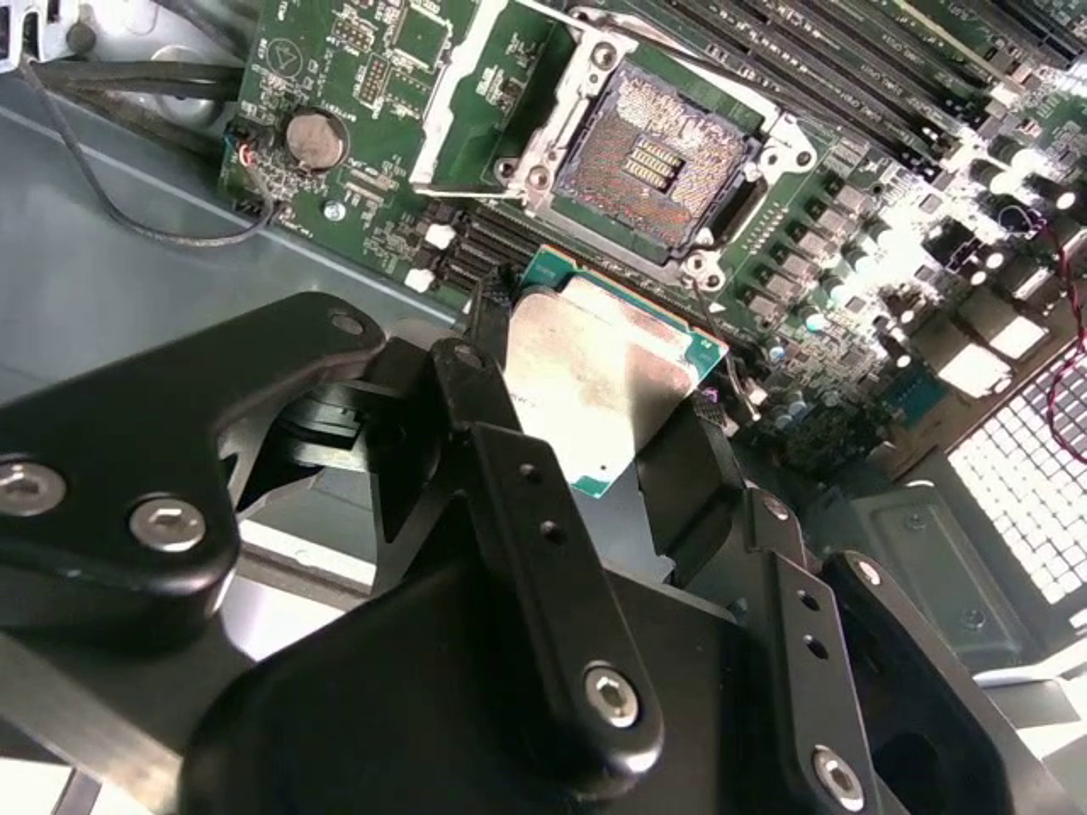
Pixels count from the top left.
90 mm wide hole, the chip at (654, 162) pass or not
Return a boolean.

true

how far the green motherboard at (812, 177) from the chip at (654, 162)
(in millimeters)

~60 mm

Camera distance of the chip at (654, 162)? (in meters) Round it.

I'd say 0.25 m.

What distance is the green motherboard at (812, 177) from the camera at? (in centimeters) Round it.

Maybe 25 cm.

